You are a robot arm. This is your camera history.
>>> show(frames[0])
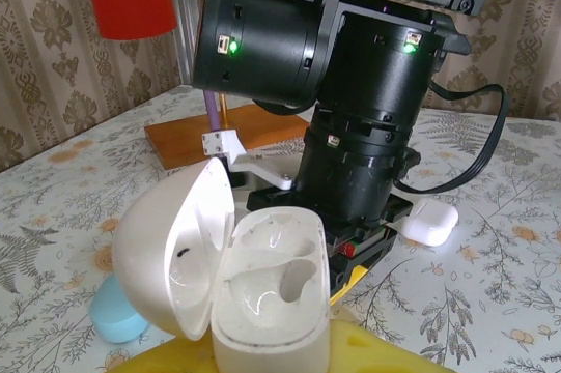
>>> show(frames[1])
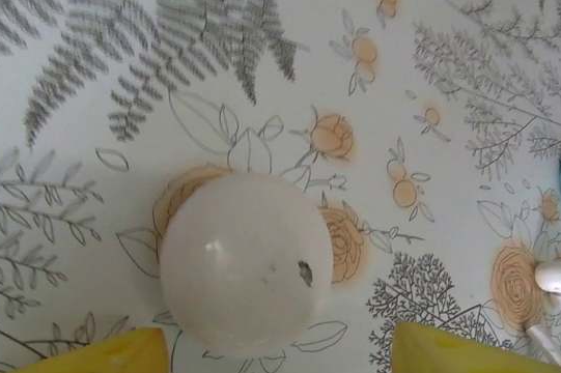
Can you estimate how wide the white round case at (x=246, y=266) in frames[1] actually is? 1.9 in
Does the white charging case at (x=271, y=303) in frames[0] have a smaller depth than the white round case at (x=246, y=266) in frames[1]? yes
